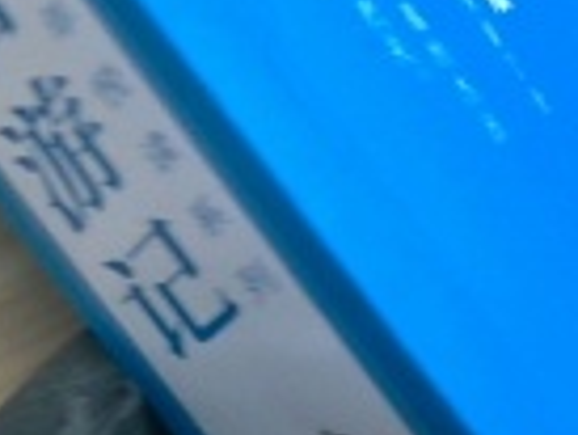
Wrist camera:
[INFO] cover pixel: 483,111
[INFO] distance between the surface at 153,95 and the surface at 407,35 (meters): 0.028
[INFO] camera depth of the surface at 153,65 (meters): 0.074
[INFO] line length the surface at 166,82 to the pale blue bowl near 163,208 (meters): Not in view.
